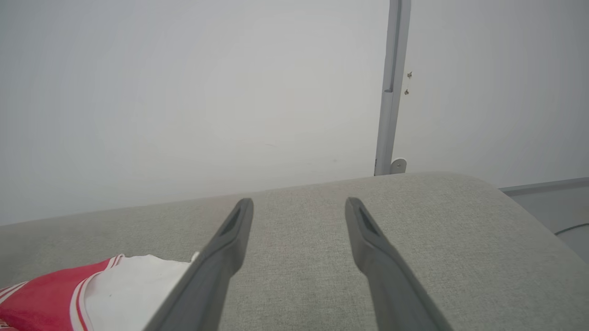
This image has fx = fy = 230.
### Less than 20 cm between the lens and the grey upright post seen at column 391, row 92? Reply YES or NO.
NO

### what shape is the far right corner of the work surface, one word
Rounded

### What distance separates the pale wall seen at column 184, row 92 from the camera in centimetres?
45

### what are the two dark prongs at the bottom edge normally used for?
They're used to grasp and hold objects.

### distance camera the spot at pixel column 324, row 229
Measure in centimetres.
30

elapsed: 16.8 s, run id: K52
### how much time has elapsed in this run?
16.8 s have elapsed.

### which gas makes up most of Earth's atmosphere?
Nitrogen

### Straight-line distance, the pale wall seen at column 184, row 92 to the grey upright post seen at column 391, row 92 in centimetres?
45

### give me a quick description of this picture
A robot gripper's two fingers point over a grey fabric-like surface with a red and white cloth at the lower left, a pale wall and a grey metal post behind.

